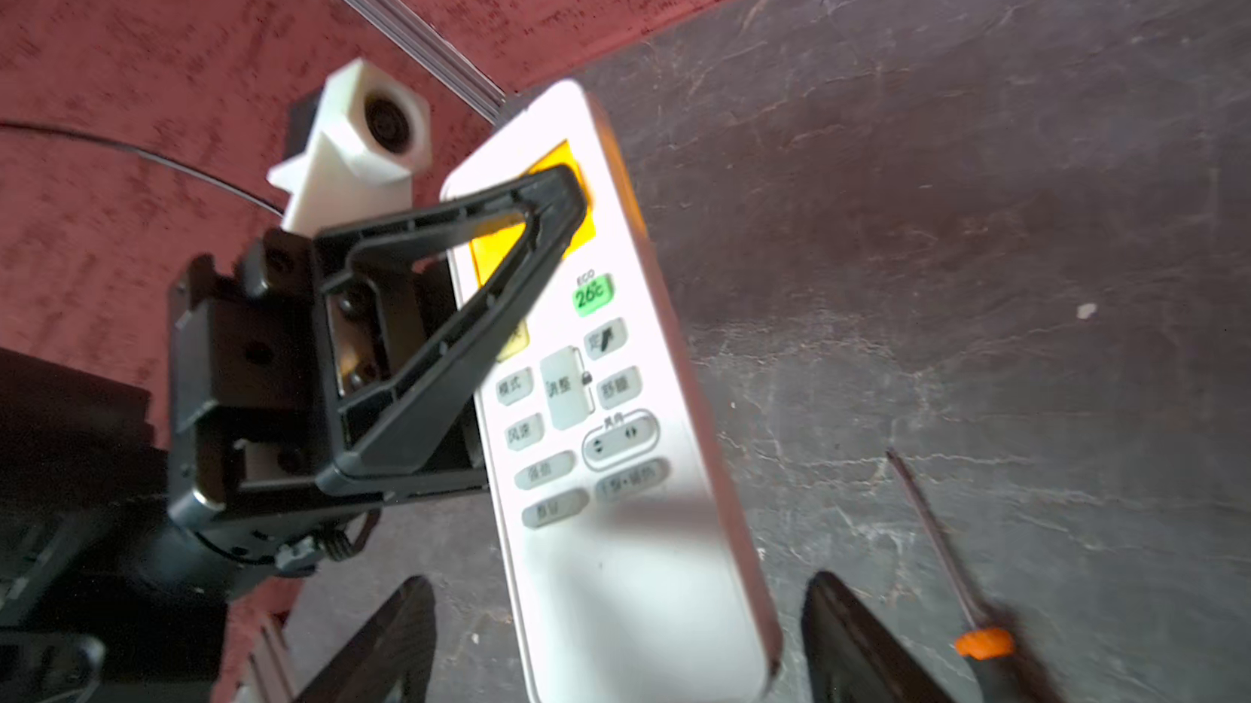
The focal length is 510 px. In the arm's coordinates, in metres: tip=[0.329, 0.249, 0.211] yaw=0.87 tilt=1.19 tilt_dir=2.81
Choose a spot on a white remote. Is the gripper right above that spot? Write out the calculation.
White remote: at (625, 500)
Going straight down, the gripper lands at: (622, 606)
Error right in the image: about 0.005 m
Error up in the image: about 0.016 m
Image right, in the arm's axes = (cos(yaw), sin(yaw)) = (cos(0.87), sin(0.87)) = (0.645, 0.764)
Image up, in the arm's axes = (-sin(yaw), cos(yaw)) = (-0.764, 0.645)
Move = error right * image right + error up * image up = 0.005 * (0.645, 0.764) + 0.016 * (-0.764, 0.645) = (-0.009, 0.014) m
Target = tip + move = (0.329, 0.249) + (-0.009, 0.014) = (0.320, 0.263) m
Distance to move = sqrt((-0.009)^2 + 0.014^2) = 0.017 m
Lined up (within 0.02 m)? 0.017 < 0.02, so yes
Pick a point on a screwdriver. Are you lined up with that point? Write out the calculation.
Screwdriver: at (993, 656)
Going straight down, the gripper lands at: (622, 606)
Error right in the image: about 0.028 m
Error up in the image: about -0.007 m
Image right, in the arm's axes = (cos(yaw), sin(yaw)) = (cos(0.87), sin(0.87)) = (0.645, 0.764)
Image up, in the arm's axes = (-sin(yaw), cos(yaw)) = (-0.764, 0.645)
Move = error right * image right + error up * image up = 0.028 * (0.645, 0.764) + (-0.007) * (-0.764, 0.645) = (0.023, 0.017) m
Target = tip + move = (0.329, 0.249) + (0.023, 0.017) = (0.352, 0.266) m
Distance to move = sqrt(0.023^2 + 0.017^2) = 0.029 m
Lined up (within 0.02 m)? 0.029 >= 0.02, so no
